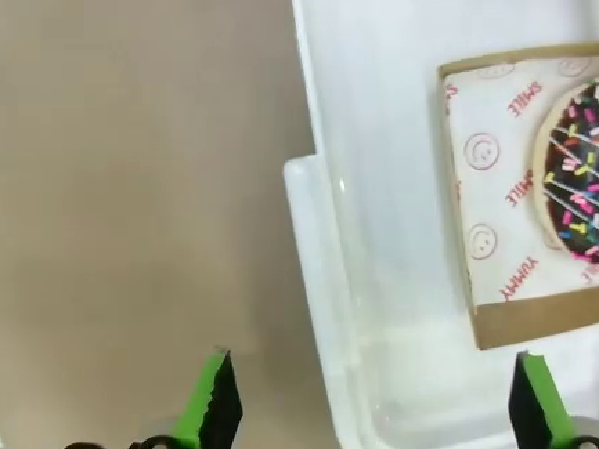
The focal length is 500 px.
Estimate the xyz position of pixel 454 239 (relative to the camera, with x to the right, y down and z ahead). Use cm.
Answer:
(7.5, 0.7, 23.6)

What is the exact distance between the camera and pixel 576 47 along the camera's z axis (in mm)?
196

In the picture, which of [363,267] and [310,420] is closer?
[363,267]

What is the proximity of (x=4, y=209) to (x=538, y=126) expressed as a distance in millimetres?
291

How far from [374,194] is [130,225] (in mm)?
125

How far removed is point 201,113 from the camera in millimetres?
238

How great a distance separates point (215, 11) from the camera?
227mm

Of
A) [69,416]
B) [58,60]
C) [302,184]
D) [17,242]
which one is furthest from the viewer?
[69,416]

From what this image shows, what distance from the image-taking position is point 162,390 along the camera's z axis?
272 millimetres

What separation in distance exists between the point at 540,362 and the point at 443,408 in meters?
0.152

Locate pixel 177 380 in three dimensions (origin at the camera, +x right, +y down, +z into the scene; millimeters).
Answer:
(-70, 88, 270)

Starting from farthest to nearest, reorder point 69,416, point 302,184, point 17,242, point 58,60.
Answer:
1. point 69,416
2. point 17,242
3. point 58,60
4. point 302,184

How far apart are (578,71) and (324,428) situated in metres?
0.236

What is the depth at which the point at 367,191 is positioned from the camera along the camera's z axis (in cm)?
23.3

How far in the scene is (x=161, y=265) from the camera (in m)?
0.255

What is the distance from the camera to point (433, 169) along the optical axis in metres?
0.230

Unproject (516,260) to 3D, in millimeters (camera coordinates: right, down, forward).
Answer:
(110, 18, 237)

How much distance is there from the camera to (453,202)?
229mm

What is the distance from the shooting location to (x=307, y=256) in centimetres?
22.2

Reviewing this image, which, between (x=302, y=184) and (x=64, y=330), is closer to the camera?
(x=302, y=184)

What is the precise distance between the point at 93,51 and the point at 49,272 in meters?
0.123

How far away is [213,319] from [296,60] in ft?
0.456

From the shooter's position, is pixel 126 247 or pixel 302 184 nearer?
pixel 302 184
